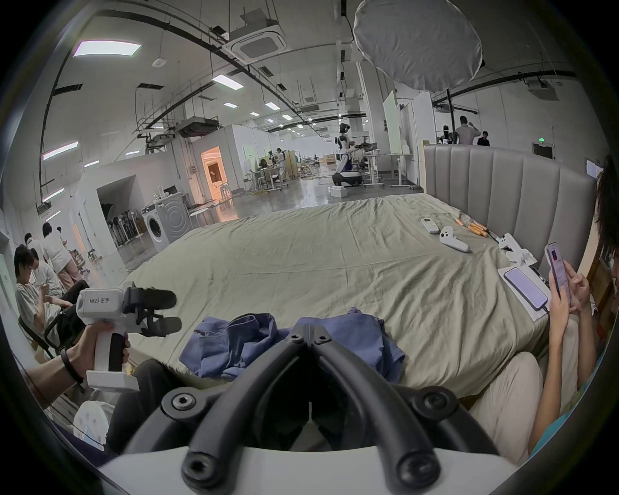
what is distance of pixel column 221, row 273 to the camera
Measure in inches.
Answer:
24.8 inches
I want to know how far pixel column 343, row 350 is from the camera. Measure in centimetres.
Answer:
7.7 centimetres
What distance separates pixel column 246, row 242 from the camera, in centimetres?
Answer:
85.7 centimetres
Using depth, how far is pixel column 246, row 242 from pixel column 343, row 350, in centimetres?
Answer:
84.8 centimetres
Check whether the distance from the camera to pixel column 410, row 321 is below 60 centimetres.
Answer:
yes
